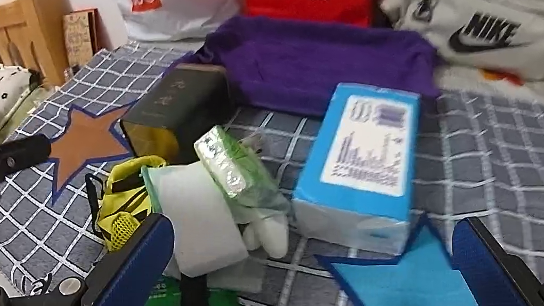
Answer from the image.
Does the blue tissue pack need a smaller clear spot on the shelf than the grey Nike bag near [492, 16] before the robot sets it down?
Yes.
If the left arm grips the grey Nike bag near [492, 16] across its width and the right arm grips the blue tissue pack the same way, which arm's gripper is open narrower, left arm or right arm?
Right arm.
